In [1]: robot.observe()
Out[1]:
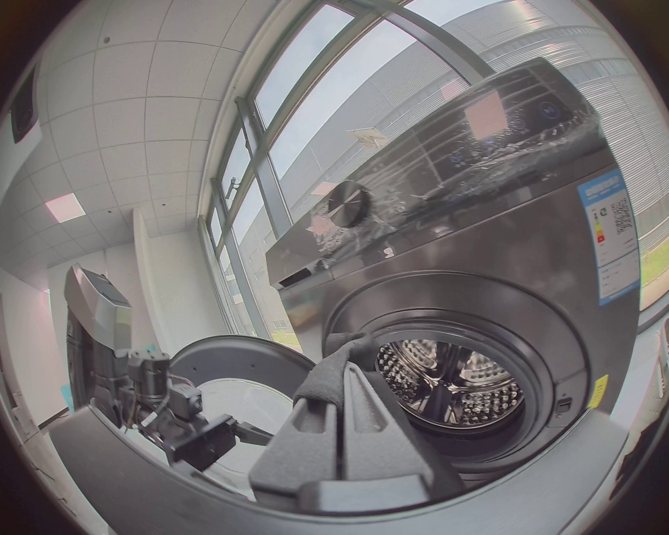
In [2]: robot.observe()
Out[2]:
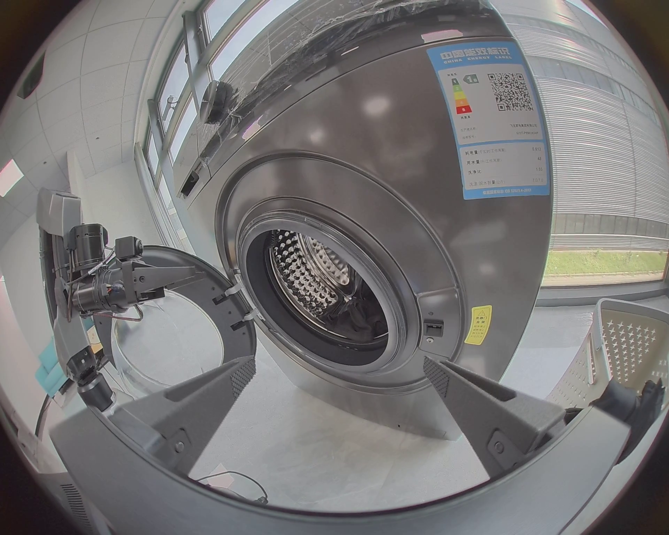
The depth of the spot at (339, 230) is 0.18 meters.
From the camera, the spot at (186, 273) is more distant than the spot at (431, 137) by 0.21 meters.
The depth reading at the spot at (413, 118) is 0.09 meters.
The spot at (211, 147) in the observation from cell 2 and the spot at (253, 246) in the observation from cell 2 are 0.17 meters apart.
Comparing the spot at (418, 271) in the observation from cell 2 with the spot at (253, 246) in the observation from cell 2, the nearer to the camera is the spot at (418, 271) in the observation from cell 2.
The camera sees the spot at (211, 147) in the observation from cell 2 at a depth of 0.19 meters.
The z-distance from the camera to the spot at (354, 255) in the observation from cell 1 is 0.24 meters.
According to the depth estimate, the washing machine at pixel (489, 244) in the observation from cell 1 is 0.13 meters from the camera.
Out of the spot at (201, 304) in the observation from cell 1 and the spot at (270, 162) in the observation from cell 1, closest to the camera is the spot at (270, 162) in the observation from cell 1.
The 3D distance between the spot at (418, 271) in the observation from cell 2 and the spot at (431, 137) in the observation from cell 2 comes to 0.11 meters.
